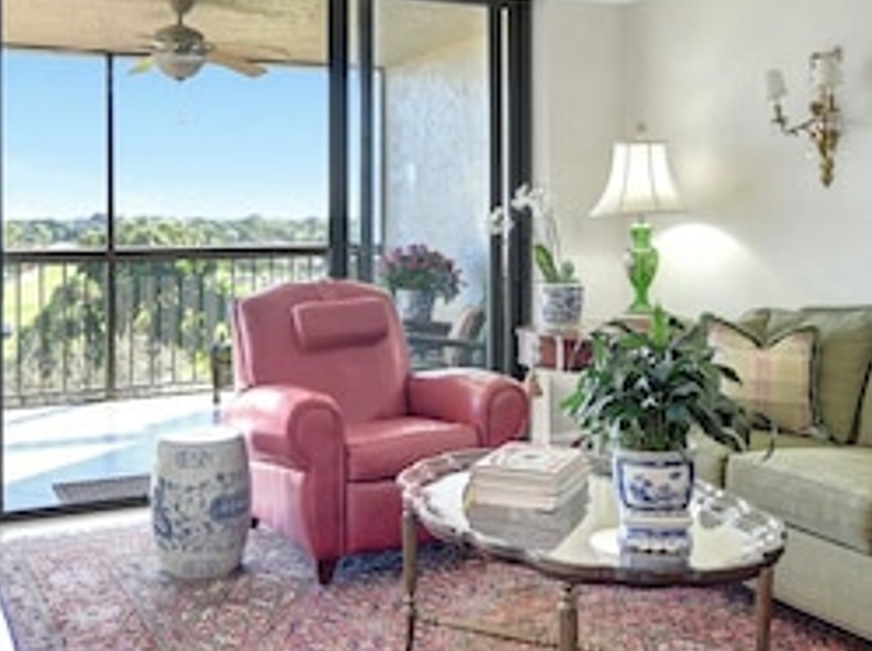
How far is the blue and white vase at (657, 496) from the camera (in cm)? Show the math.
Edge pixels: (652, 451), (652, 557)
Physical span ≈ 24.5 cm
Span in the image = 557 - 451 = 106 px
Focal length ≈ 1070 px
Depth = focal length · physical span / span in the image = 1070 · 24.5 / 106 = 247.3 cm
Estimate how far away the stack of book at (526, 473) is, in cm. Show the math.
Edge pixels: (468, 475), (585, 481)
Physical span ≈ 29.9 cm
Span in the image = √((585 - 468)² + (481 - 475)²) = 117 px
Depth = focal length · physical span / span in the image = 1070 · 29.9 / 117 = 273.4 cm
